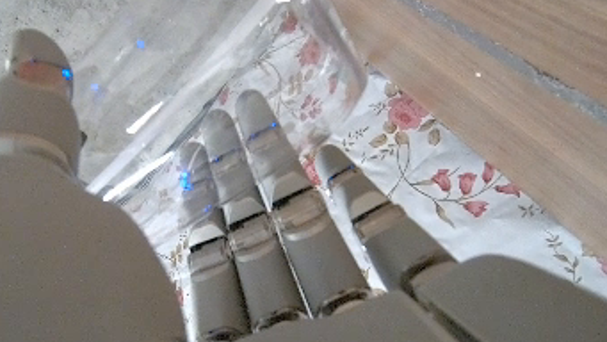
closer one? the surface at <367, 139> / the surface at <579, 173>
The surface at <579, 173>.

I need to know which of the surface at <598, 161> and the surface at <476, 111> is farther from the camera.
The surface at <476, 111>.

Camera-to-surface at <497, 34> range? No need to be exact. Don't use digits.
Eleven inches.

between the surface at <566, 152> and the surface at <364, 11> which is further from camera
The surface at <364, 11>.

